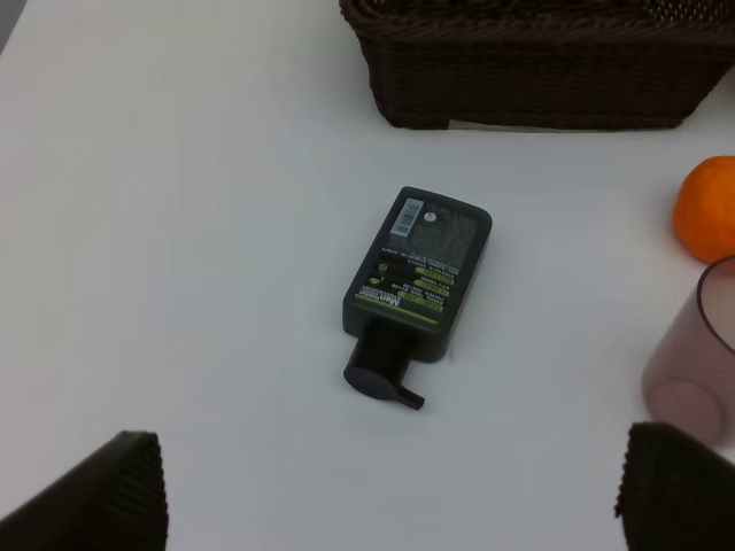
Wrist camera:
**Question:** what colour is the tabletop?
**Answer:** White

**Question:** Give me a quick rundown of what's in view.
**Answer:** A dark pump bottle is lying on its side on a pale tabletop, with a dark woven basket behind it. Over on the right there's a round orange object and a pinkish see-through cup, both partly cut off by the frame. Dark gripper fingers show at the bottom corners.

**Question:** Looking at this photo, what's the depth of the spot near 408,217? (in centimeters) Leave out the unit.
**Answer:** 44.0

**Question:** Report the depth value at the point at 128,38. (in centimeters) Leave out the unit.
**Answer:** 59.2

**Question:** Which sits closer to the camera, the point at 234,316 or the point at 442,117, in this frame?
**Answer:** point at 234,316

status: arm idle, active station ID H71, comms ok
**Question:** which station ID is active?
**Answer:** H71

